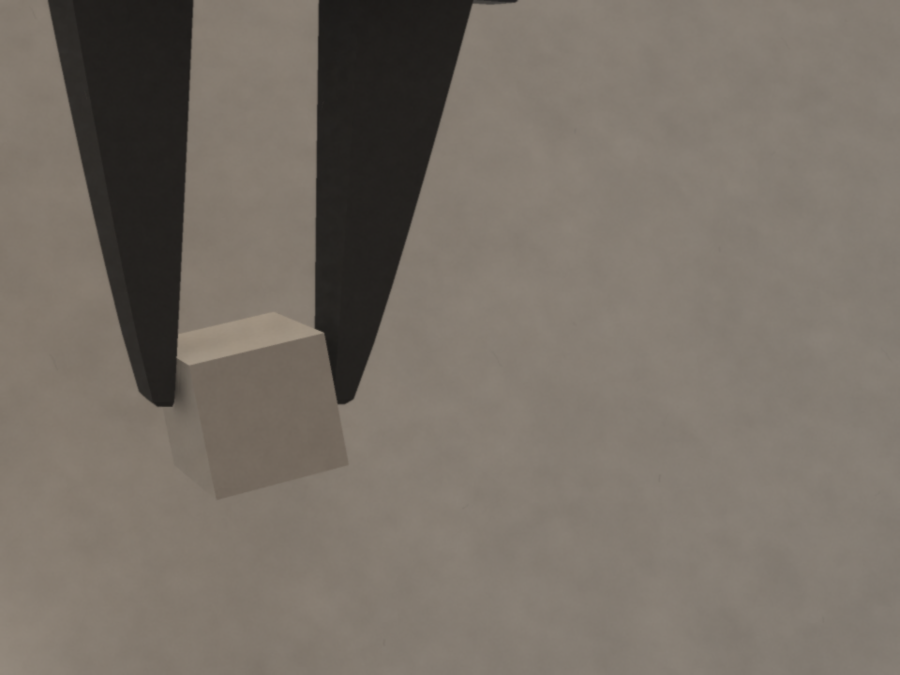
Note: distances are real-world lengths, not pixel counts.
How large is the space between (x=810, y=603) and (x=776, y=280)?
0.288 metres

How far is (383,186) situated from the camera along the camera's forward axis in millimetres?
344

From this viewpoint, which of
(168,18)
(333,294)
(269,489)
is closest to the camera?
(168,18)

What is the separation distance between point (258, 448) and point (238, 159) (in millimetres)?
1190

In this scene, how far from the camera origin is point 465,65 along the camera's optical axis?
161.9cm

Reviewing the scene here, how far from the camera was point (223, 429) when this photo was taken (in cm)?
33.3

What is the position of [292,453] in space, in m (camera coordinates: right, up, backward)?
(-0.027, -0.020, -0.338)

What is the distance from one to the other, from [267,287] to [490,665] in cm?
33.3

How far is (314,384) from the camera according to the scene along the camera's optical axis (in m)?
0.338

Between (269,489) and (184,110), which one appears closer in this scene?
(184,110)

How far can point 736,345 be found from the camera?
1523 millimetres

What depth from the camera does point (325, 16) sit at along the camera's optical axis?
0.354m

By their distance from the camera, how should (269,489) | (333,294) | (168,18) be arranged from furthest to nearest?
(269,489), (333,294), (168,18)

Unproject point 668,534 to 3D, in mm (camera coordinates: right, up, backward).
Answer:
(159, -143, -1412)

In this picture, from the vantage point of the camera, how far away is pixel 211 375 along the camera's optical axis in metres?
0.331

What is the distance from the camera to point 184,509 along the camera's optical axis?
4.366ft

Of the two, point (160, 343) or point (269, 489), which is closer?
point (160, 343)

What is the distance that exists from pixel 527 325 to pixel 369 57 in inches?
45.29

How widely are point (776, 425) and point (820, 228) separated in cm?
20.8

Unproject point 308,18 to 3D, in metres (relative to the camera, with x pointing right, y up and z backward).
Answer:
(-0.117, 0.264, -1.606)

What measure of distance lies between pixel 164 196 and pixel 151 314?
0.021 metres

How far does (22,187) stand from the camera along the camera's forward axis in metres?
1.445
